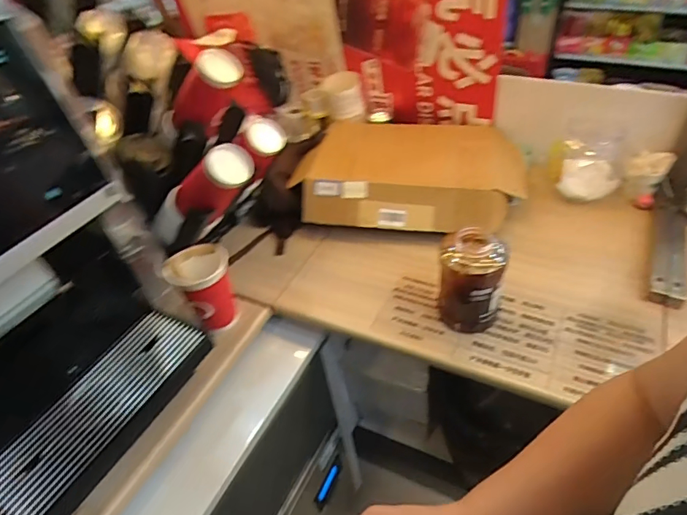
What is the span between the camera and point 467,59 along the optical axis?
2.992ft

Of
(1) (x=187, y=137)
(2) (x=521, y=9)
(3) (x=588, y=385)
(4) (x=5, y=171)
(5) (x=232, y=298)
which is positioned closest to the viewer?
(3) (x=588, y=385)

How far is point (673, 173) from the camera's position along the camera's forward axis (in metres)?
0.826

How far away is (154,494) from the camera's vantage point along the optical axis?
2.197ft

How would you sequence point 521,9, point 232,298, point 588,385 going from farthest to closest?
point 521,9 > point 232,298 > point 588,385

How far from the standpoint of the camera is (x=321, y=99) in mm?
1070

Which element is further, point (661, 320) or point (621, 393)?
point (661, 320)

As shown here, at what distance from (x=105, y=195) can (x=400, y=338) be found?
0.454 metres

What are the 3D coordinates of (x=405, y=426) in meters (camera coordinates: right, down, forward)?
(0.179, 0.481, 1.302)

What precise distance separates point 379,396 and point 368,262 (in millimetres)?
549

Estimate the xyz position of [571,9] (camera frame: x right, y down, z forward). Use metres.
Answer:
(1.096, -1.191, 2.153)

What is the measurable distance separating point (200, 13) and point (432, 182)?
0.715 m

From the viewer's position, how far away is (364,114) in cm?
106.8

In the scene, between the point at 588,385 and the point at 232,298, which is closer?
the point at 588,385

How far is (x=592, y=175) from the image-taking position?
896mm

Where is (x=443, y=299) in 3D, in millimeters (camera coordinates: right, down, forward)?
(154, 65, 698)

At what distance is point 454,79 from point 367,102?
220 millimetres

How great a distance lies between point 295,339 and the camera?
32.47 inches

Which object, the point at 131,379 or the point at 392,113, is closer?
the point at 131,379

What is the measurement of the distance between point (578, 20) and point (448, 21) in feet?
5.775

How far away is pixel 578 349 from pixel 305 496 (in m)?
0.683

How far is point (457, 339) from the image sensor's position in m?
0.710

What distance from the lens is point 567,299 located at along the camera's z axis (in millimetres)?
741
